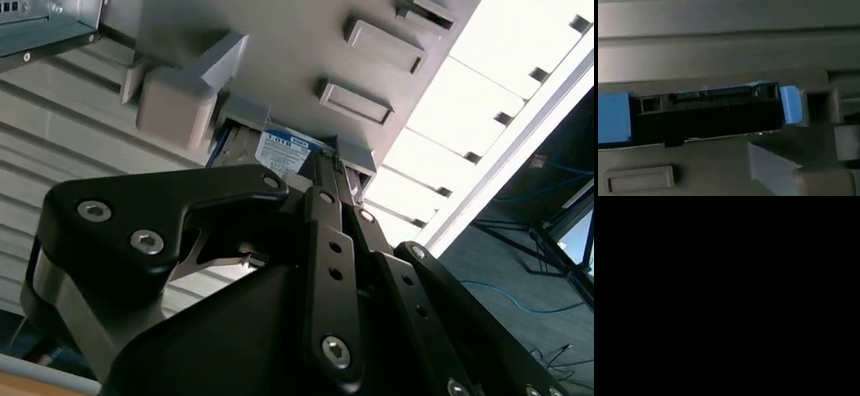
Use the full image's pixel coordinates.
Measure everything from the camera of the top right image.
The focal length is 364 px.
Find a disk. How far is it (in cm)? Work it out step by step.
Pixel: (678, 114)
Edges: (667, 92), (670, 146)
Size in the image = √((670 − 667)² + (146 − 92)²) = 54 px
Physical size ≈ 2.4 cm
Distance = focal length × physical size ÷ size in the image = 364 × 2.4 ÷ 54 = 16.2 cm
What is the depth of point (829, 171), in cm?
17.5
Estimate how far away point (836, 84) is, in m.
0.320
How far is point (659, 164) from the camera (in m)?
0.306
